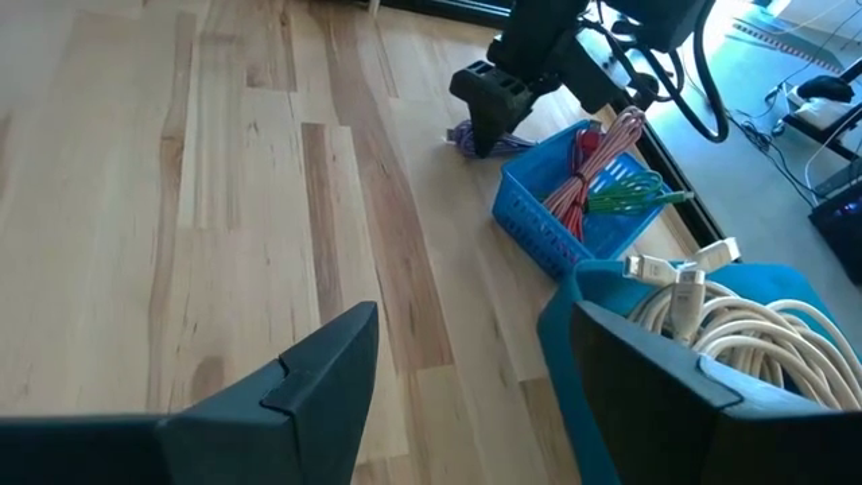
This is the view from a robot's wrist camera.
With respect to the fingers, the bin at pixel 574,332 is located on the right.
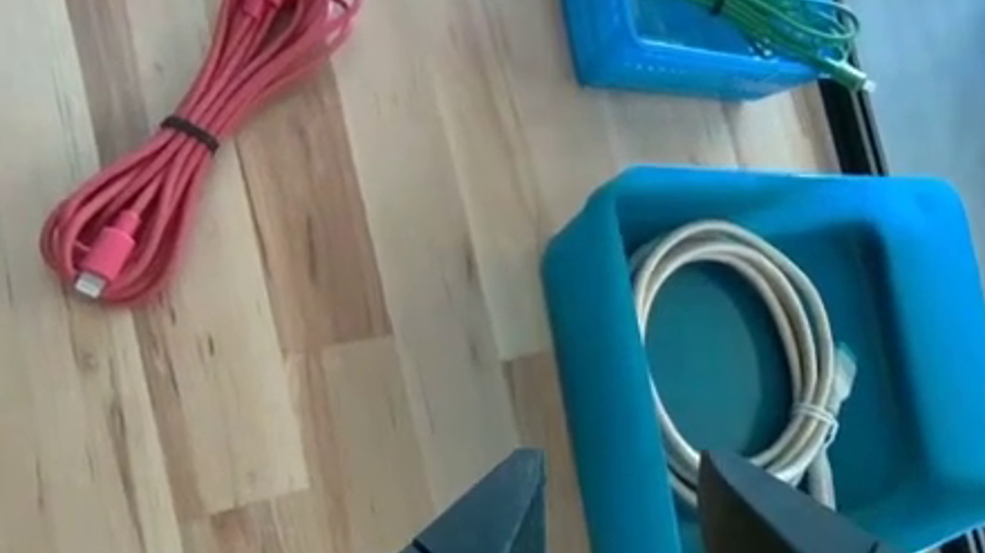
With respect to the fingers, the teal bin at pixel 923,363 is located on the right.
